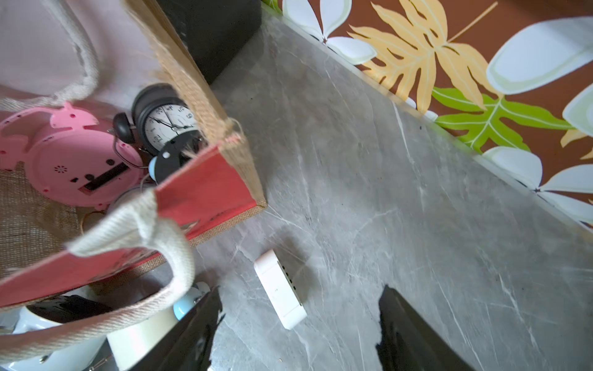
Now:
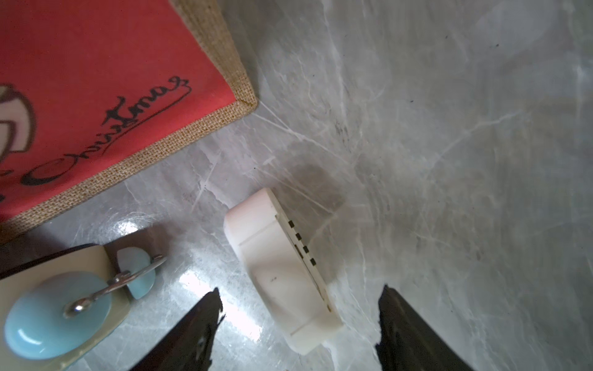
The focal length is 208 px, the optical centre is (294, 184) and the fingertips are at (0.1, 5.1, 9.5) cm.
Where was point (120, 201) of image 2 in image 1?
[193, 257]
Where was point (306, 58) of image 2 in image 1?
[290, 184]
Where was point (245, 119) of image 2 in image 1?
[260, 213]
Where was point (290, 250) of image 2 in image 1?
[284, 278]
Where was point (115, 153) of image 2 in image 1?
[195, 232]
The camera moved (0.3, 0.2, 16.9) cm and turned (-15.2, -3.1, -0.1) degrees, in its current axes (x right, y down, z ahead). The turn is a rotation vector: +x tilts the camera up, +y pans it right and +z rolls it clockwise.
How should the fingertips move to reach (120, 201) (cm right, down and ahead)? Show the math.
Match in image 1: (193, 257)
Lens distortion: small
Corrected for the turn = (193, 257) rotated by (15.2, 3.1, 0.1) degrees = (211, 198)
Parallax in x = 211 - 120 = 91 px
Pixels from centre = 211 - 294 = -83 px
Depth = (focal length × move right - pixels from centre × move ahead) / parallax = (208 × 0.3 - (-83) × 16.9) / 91 = (62.4 - (-1402.7)) / 91 = 1465.1 / 91 = 16.1 cm
Right of the camera ≈ -13.6 cm
Down from the camera ≈ 1.2 cm
Offset = (right, down, depth) - fingertips = (-13.6, 1.2, 16.1) - (0.1, 5.1, 9.5) = (-13.7, -3.9, 6.6) cm
Is that point where the fingertips would close? no
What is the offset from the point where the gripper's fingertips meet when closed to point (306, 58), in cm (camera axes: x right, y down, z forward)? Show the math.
Match in image 1: (290, 184)
Lens distortion: small, but non-square pixels can throw off triangulation
Estimated depth ≈ 16.7 cm
Right of the camera ≈ 0.9 cm
Down from the camera ≈ -9.4 cm
Offset = (right, down, depth) - fingertips = (0.9, -9.4, 16.7) - (0.1, 5.1, 9.5) = (0.8, -14.5, 7.2) cm
Is that point where the fingertips would close? no
